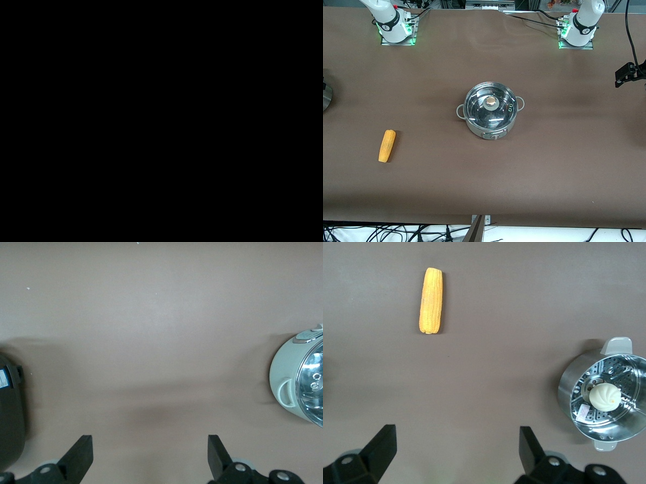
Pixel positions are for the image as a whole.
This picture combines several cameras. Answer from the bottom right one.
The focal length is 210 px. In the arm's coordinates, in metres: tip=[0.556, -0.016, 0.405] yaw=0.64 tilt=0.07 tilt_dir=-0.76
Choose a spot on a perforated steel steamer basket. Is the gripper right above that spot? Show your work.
Perforated steel steamer basket: pixel (569, 392)
Where the gripper would land: (465, 348)
Gap right in the picture: about 0.259 m
Gap up in the picture: about -0.107 m
Picture right, in the arm's axes = (cos(yaw), sin(yaw)) = (cos(0.64), sin(0.64)) = (0.802, 0.597)
Picture up, in the arm's axes = (-sin(yaw), cos(yaw)) = (-0.597, 0.802)
Move = gap right * picture right + gap up * picture up = 0.259 * (0.802, 0.597) + (-0.107) * (-0.597, 0.802) = (0.272, 0.069) m
New position = tip + move = (0.556, -0.016) + (0.272, 0.069) = (0.828, 0.053) m
Distance to move = sqrt(0.272^2 + 0.069^2) = 0.281 m
Lined up (within 0.02 m)? 0.281 >= 0.02, so no
